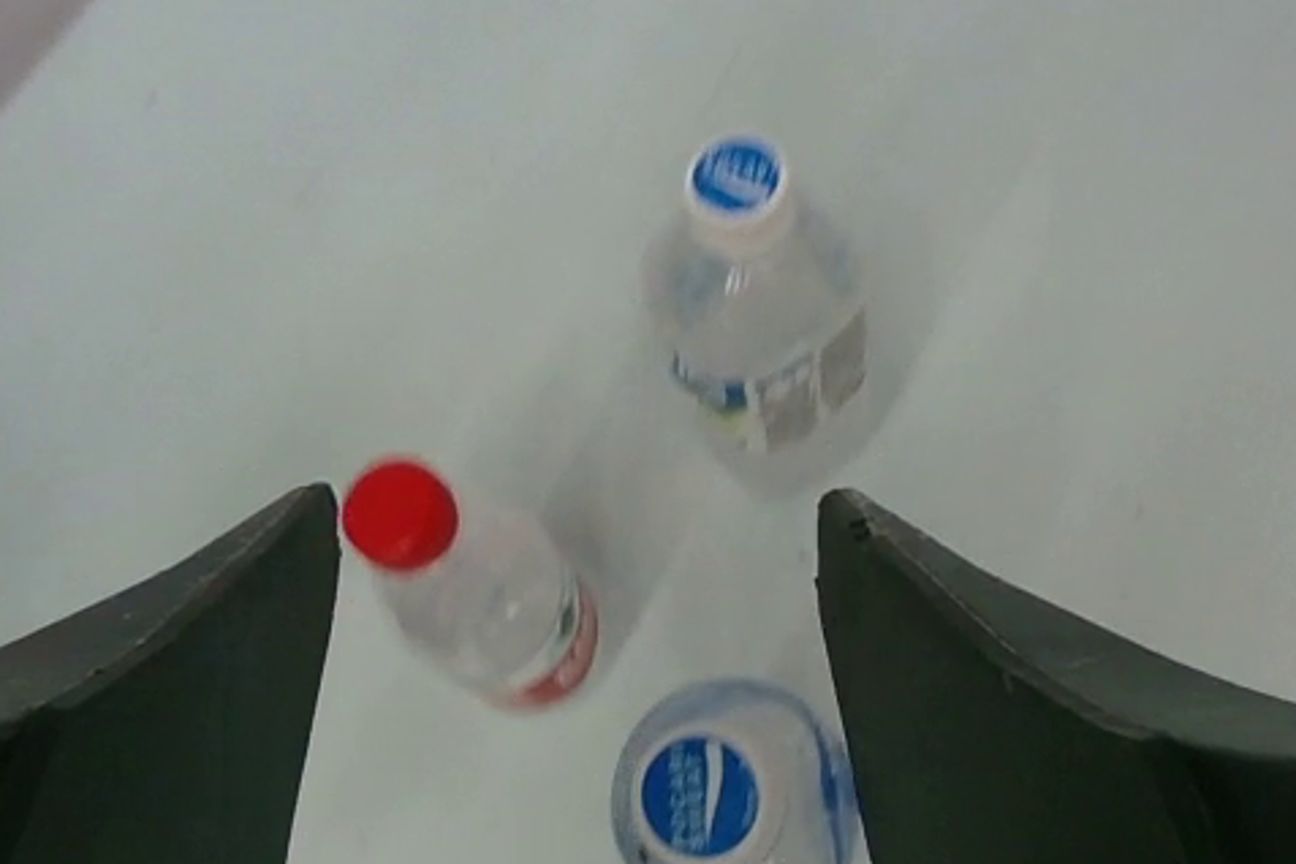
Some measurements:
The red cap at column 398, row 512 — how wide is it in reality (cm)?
Close to 3.3 cm.
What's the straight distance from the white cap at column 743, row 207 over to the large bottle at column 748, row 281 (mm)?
~30 mm
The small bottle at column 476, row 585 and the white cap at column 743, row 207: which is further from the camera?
It's the small bottle.
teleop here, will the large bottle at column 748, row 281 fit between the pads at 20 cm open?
Yep.
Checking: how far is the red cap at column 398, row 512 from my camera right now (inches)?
About 11.8 in from the camera.
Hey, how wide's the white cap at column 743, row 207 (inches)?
1.1 in, roughly.
